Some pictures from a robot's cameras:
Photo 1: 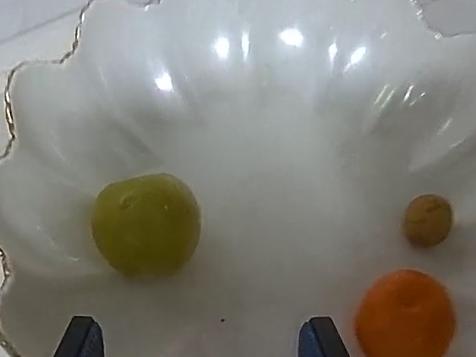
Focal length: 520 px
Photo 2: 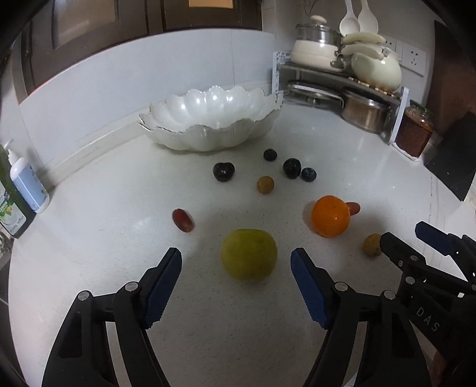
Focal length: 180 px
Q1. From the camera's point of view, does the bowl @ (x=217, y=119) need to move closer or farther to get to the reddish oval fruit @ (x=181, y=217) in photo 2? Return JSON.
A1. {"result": "closer"}

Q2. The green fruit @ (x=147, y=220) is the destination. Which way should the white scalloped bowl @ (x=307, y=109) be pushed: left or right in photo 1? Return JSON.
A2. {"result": "left"}

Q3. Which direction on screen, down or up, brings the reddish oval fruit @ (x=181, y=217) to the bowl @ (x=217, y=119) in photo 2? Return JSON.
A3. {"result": "up"}

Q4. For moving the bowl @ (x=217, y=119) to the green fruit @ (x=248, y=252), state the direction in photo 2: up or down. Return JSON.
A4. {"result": "down"}

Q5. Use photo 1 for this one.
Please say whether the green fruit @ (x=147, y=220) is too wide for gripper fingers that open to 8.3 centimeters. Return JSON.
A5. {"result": false}

